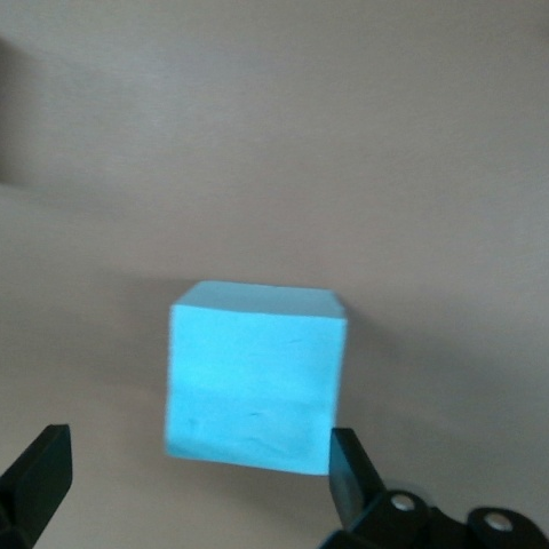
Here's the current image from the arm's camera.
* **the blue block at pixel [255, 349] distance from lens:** 158 mm
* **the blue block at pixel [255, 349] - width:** 61 mm
